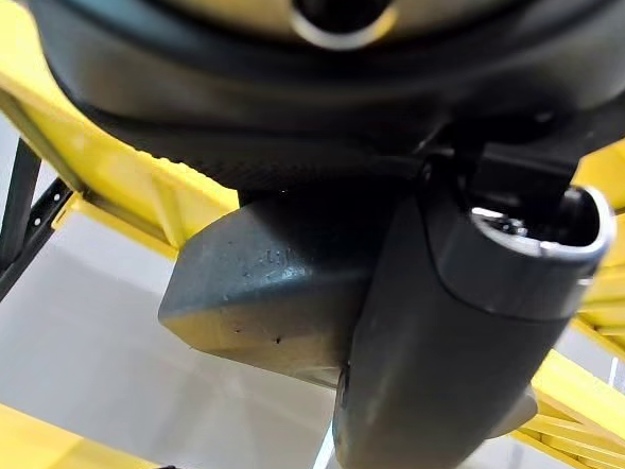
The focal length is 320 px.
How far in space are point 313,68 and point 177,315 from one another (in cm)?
8.2

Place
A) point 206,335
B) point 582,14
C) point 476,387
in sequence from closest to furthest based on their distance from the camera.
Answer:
point 582,14 → point 476,387 → point 206,335

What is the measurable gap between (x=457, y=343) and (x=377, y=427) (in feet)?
0.107

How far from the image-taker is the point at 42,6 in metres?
0.049

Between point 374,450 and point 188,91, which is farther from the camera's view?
point 374,450

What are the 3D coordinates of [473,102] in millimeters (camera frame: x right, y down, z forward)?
(25, -20, 49)

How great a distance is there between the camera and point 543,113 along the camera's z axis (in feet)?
0.164

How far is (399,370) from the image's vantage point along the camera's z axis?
0.064 m

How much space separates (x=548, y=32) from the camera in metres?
0.041

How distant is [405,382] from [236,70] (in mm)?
64

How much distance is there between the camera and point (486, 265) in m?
0.051

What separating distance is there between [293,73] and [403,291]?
1.63 inches

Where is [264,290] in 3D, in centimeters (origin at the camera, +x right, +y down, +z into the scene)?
(-1.2, 1.4, 8.0)

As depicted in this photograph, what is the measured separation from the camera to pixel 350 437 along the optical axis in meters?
0.081

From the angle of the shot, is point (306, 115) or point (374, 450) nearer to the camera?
point (306, 115)

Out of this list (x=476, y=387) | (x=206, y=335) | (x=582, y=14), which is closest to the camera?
(x=582, y=14)

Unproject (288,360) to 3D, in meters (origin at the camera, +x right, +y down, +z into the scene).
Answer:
(-0.007, 0.037, 0.094)

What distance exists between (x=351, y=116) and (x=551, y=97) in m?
0.030

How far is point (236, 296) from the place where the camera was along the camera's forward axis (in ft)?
0.276

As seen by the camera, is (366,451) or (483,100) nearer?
(483,100)

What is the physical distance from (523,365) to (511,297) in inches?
0.64

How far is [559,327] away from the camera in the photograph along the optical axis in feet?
0.174

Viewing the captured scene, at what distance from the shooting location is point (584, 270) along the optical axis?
49mm
